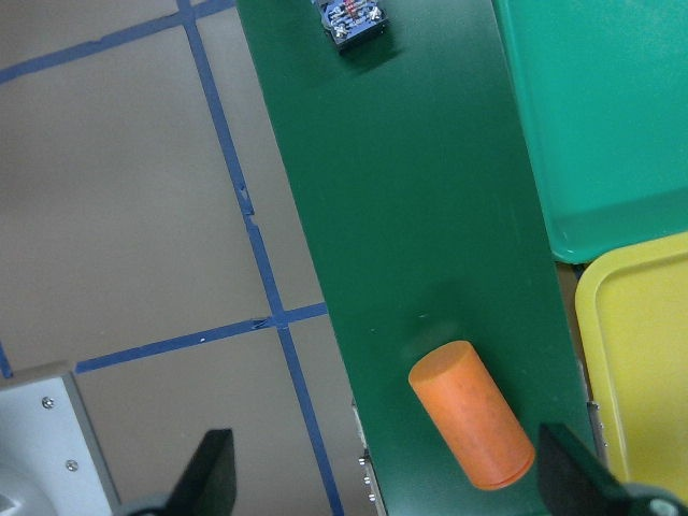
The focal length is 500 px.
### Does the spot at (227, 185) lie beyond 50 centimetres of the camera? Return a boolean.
False

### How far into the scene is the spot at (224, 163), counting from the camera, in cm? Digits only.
39.2

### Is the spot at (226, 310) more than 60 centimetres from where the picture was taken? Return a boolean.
False

